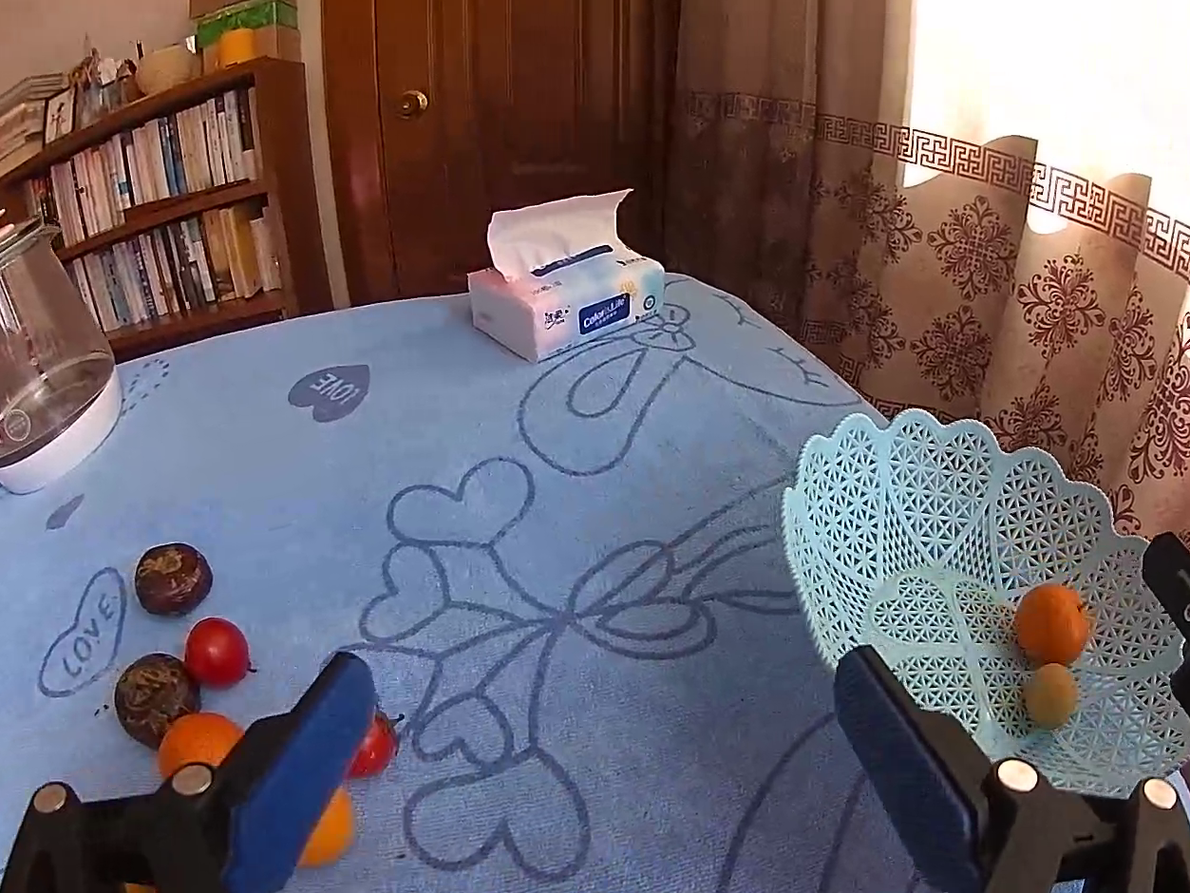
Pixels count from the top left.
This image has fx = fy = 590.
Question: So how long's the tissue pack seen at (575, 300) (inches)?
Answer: about 5.9 inches

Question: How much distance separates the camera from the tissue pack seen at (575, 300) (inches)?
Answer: about 15.6 inches

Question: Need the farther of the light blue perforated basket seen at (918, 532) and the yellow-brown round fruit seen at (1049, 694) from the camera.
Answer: the light blue perforated basket

